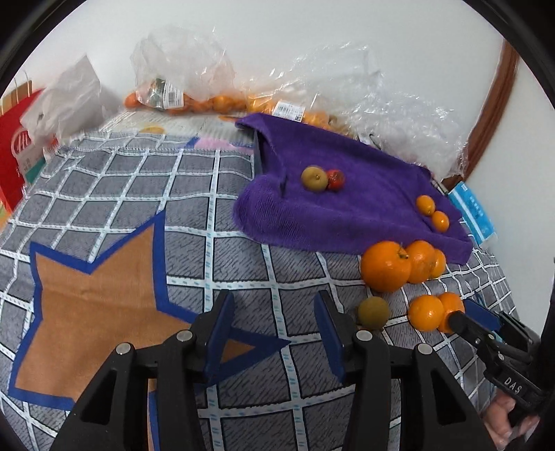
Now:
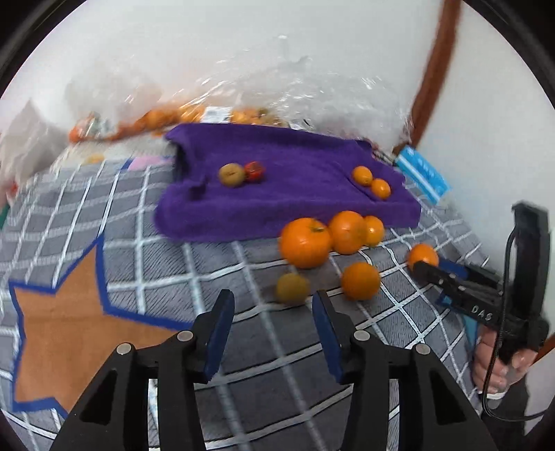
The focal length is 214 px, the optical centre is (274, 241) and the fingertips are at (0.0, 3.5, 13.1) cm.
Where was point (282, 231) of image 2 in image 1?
[367, 250]
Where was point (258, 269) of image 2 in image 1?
[339, 286]
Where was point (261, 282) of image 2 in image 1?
[344, 301]
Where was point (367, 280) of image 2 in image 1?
[433, 313]
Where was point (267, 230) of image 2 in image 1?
[347, 246]
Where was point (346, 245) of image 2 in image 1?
[418, 275]
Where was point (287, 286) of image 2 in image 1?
[373, 310]
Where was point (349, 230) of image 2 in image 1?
[424, 261]
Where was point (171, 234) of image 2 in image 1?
[252, 232]
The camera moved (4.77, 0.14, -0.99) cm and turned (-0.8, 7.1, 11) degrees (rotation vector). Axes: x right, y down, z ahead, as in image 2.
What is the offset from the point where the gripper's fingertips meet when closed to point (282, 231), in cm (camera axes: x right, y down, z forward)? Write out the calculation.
Match in image 1: (367, 250)
Lens distortion: too large to triangulate
Depth by eye: about 17.4 cm
Right of the camera = (x - centre x) * depth / focal length = (282 - 274) * 17.4 / 214 = 0.7 cm
Down from the camera = (y - centre y) * depth / focal length = (231 - 241) * 17.4 / 214 = -0.8 cm
From the fingertips = (right, down, depth) - fingertips = (0.7, -0.8, 17.4) - (0.0, 3.5, 13.1) = (0.7, -4.3, 4.3) cm
Between the fingers? no
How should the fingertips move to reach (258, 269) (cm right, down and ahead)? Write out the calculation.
Match in image 1: (339, 286)
Lens distortion: small
Without the rotation = (339, 286) rotated by (0.8, -7.1, -11) degrees = (318, 271)
Parallax in x = 318 - 258 = 60 px
Pixels from centre = 318 - 274 = 44 px
Depth = (focal length * move right - pixels from centre * move ahead) / parallax = (214 * 4.77 - 44 * (-0.99)) / 60 = (1020.78 - (-43.56)) / 60 = 1064.34 / 60 = 17.7 cm
Right of the camera = (x - centre x) * depth / focal length = (258 - 274) * 17.7 / 214 = -1.3 cm
Down from the camera = (y - centre y) * depth / focal length = (269 - 241) * 17.7 / 214 = 2.3 cm
From the fingertips = (right, down, depth) - fingertips = (-1.3, 2.3, 17.7) - (0.0, 3.5, 13.1) = (-1.3, -1.2, 4.6) cm
Between the fingers? no
